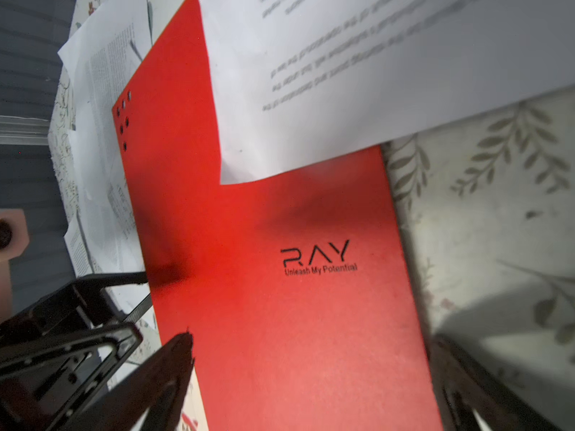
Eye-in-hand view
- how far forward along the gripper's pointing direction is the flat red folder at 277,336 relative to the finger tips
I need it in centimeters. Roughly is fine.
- Around 3 centimeters.
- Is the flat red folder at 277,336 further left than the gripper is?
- Yep.
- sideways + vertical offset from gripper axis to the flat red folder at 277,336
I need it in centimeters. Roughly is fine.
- Left: 2 centimeters, down: 4 centimeters.
